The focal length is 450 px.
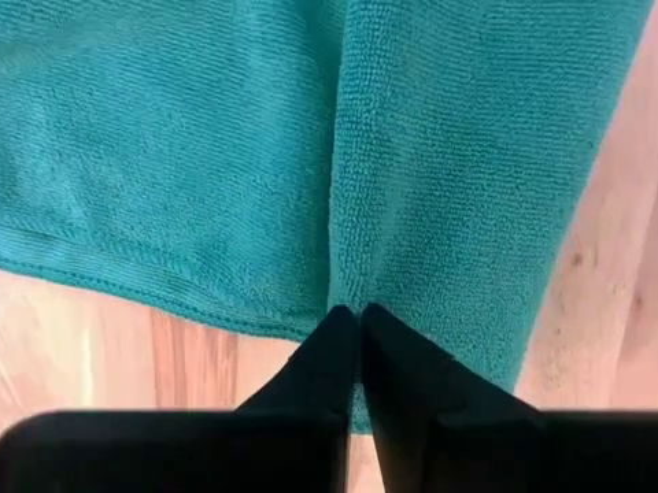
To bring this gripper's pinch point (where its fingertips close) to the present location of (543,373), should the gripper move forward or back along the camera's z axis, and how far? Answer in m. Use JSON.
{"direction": "forward", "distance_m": 0.030}

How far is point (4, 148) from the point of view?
124 millimetres

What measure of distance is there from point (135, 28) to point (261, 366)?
10.4 centimetres

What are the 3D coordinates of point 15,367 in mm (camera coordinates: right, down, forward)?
(-107, 41, 148)

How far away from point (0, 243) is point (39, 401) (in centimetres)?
5.9

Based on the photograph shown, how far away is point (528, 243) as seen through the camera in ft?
0.390

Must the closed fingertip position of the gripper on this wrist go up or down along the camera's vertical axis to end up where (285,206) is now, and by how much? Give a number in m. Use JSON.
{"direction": "up", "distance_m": 0.031}

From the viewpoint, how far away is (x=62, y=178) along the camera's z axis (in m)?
0.126

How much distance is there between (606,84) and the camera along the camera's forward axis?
109 millimetres

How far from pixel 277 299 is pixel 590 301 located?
0.094 metres

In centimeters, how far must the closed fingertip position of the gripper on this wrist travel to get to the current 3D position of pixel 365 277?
1.4

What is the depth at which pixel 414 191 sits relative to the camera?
0.115m

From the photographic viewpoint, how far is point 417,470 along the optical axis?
0.066 metres

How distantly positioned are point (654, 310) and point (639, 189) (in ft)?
0.124

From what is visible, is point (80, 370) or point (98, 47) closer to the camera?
point (98, 47)

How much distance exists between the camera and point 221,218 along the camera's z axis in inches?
4.92

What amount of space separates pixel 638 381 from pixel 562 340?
0.095ft

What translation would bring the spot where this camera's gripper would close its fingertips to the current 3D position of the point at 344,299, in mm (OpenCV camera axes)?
(-4, -6, 6)

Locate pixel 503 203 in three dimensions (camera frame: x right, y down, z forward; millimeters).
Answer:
(45, -11, 116)

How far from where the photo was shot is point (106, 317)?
0.142 meters

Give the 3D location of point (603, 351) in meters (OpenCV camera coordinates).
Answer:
(0.085, 0.033, 0.138)

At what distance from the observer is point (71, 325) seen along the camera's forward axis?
143mm

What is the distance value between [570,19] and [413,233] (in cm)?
6.2
